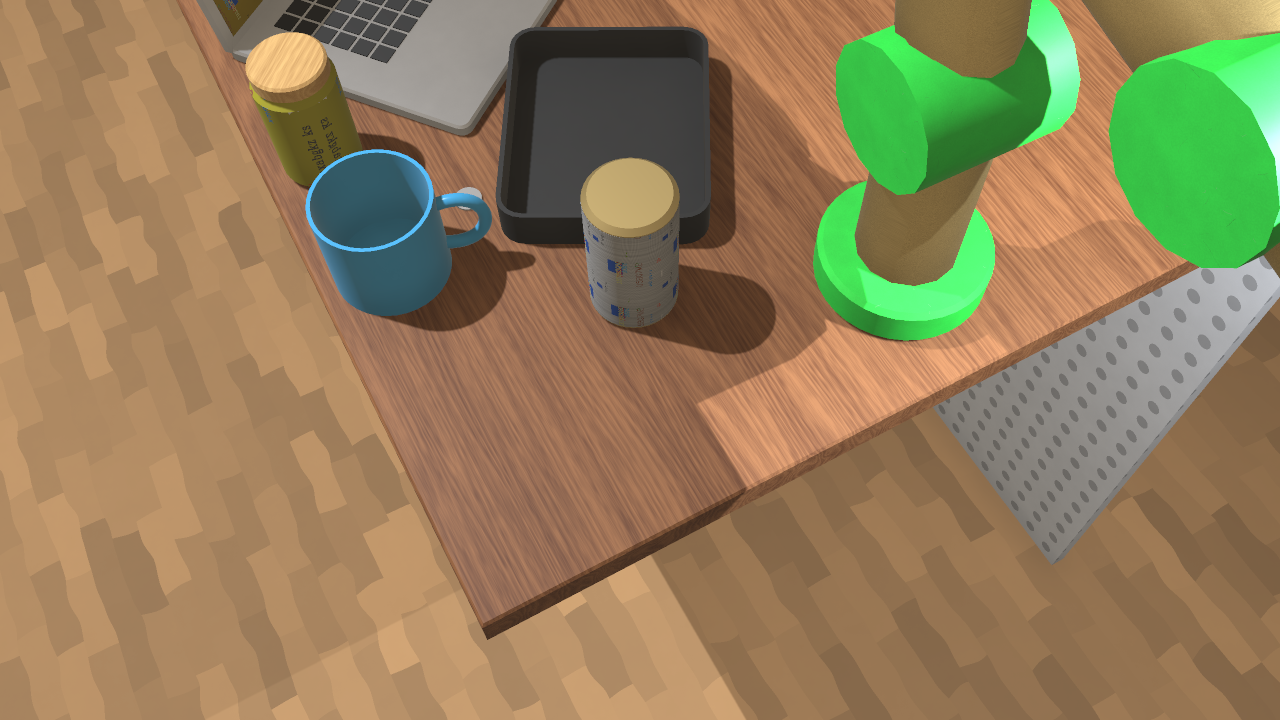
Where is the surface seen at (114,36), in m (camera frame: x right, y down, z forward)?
(-0.986, -0.607, 2.233)

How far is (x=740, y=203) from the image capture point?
93.3 centimetres

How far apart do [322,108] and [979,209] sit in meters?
0.505

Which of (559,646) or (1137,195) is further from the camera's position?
(559,646)

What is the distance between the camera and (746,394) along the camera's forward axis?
2.786 feet

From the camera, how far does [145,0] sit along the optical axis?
2.278m

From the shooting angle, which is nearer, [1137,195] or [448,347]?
[1137,195]

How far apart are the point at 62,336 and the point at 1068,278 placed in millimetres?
1608

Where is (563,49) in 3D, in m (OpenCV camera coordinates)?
(-0.064, -0.261, 1.001)

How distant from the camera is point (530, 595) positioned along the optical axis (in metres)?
0.779

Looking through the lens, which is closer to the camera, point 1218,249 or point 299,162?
point 1218,249

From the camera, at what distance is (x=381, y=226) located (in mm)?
924

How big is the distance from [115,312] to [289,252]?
29.0 centimetres

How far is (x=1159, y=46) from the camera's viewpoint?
52.8cm

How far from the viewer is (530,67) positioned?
1.004 metres

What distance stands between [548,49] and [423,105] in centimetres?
11.7

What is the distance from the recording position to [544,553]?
0.793m
